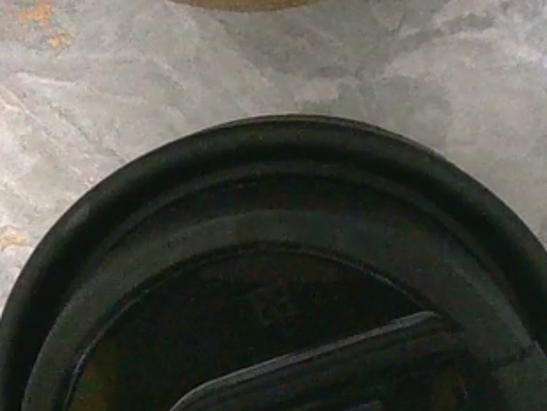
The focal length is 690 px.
[INFO] distance from camera to the surface at (539, 264) (millimeters): 89
[INFO] the surface at (362, 342) camera range (millimeters): 82
[INFO] closest between the surface at (354, 273) and the surface at (418, 25): surface at (354, 273)
[INFO] viewer distance to the surface at (246, 261) (millimeters): 82
